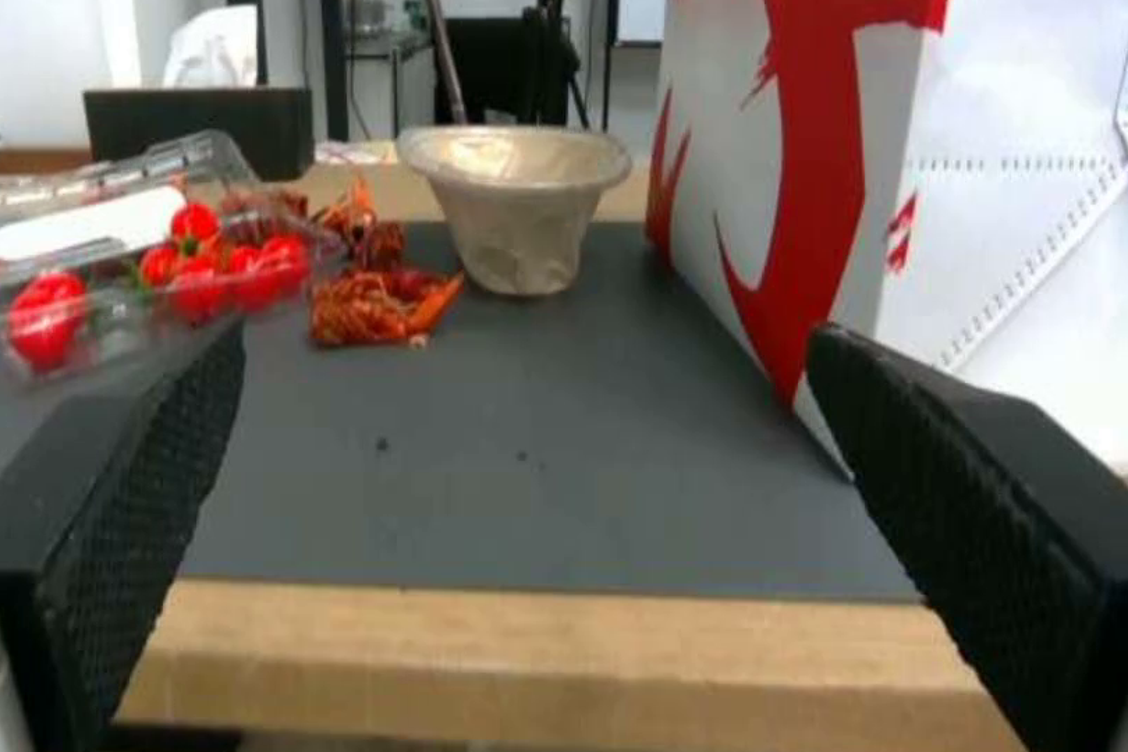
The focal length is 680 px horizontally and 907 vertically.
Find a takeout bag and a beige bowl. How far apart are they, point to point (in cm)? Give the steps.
Takeout bag: at (889, 146), depth ≈ 24.6 cm
Beige bowl: at (517, 188), depth ≈ 38.0 cm
Difference in the image plane ≈ 12.7 cm
Depth difference = 38.0 − 24.6 = 13.4 cm
Total distance = √(difference in the image plane² + depth difference²) = √(12.7² + 13.4²) = 18.5 cm
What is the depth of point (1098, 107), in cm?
23.9
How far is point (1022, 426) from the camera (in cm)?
8.5
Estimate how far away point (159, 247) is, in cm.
43.4
